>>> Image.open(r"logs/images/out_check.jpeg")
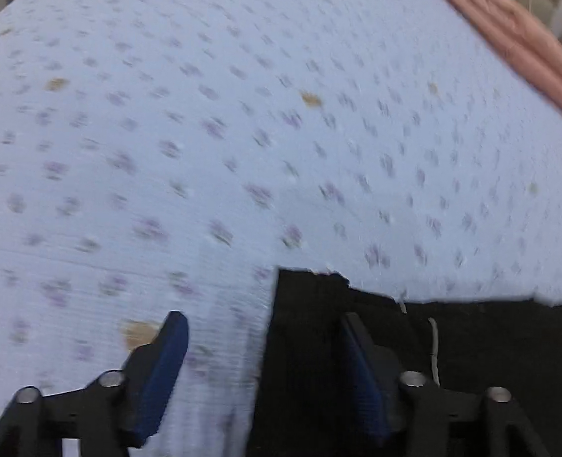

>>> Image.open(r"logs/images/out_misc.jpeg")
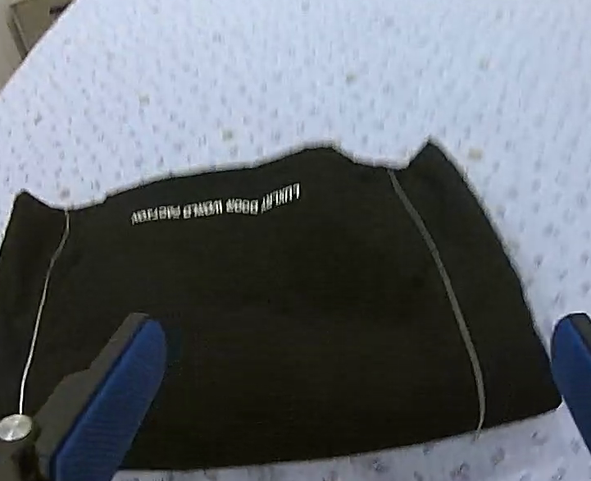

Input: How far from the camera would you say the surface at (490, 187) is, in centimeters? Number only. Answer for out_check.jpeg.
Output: 29.5
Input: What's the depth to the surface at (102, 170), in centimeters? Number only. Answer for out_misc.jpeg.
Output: 62.8
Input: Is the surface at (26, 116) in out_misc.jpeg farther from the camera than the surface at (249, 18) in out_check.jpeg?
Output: Yes
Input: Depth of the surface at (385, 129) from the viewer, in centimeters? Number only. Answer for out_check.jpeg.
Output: 27.5
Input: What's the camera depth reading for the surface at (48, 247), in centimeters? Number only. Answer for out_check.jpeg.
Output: 15.0
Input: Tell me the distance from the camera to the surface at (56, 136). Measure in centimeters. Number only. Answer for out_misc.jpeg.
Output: 69.8
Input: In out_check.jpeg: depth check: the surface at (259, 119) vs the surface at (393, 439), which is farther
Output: surface at (259, 119)
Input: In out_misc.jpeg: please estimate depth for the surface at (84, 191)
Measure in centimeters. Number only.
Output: 60.4
